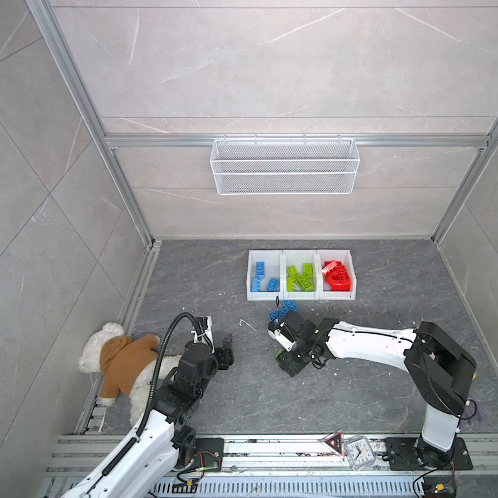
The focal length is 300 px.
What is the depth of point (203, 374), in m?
0.642
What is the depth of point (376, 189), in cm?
109.6
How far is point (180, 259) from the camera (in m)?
1.165
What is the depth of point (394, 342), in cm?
52.6
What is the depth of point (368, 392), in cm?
85.3
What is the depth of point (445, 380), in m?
0.473
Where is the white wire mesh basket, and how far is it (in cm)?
(317, 170), 90.0 cm
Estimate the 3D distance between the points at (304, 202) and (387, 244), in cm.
38.4
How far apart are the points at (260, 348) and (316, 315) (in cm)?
21.6
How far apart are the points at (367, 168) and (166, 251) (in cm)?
81.2
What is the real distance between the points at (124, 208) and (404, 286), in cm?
105.2
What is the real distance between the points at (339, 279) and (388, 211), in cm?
36.0
